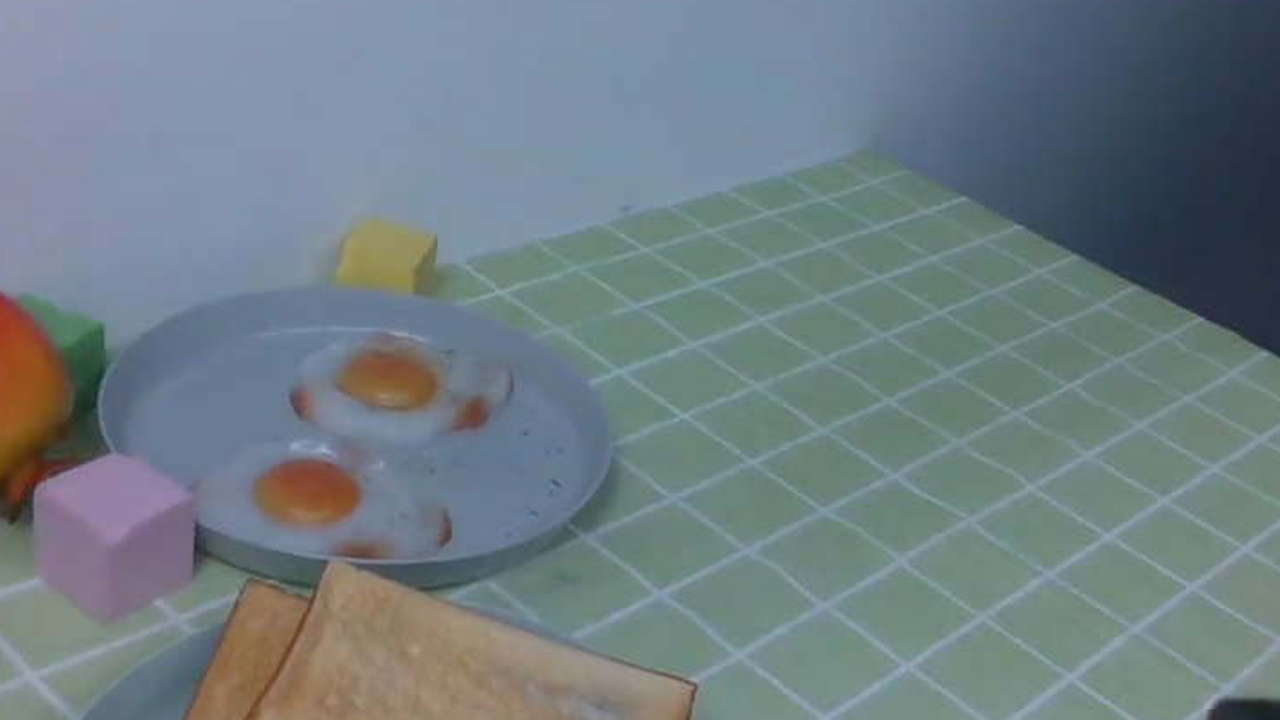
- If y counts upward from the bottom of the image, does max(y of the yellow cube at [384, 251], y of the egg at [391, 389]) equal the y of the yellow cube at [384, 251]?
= yes
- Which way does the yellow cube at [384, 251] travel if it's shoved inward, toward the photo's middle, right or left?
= right
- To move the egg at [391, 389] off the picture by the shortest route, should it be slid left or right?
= left
